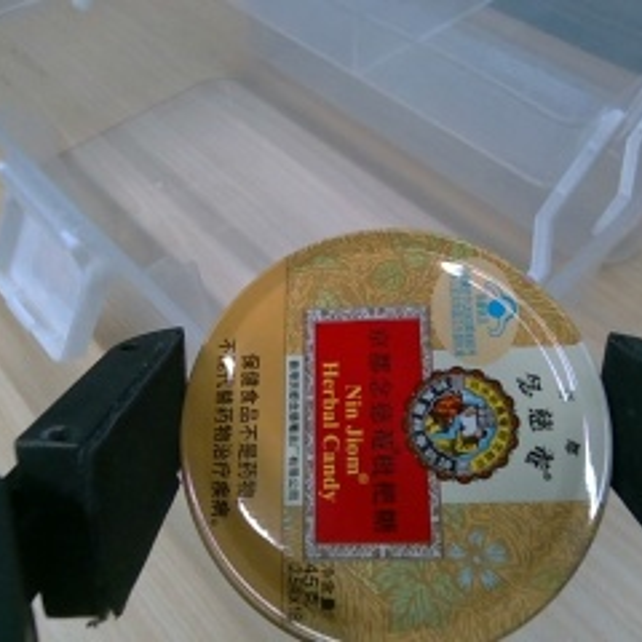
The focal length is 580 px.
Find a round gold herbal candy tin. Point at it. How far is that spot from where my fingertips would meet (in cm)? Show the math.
Where the fingertips would meet: pixel (378, 365), depth ≈ 11.2 cm
Round gold herbal candy tin: pixel (394, 434), depth ≈ 8.6 cm
Forward = object depth − fingertip depth = 8.6 − 11.2 = -2.6 cm
Right of the fingertips ≈ 0.0 cm
Down from the fingertips ≈ 0.8 cm
Straight-line distance = √(forward² + right² + down²) = √((-2.6)² + 0.0² + 0.8²) = 2.7 cm
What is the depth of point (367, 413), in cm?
8.7
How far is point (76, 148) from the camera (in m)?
0.380
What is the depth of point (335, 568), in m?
0.081
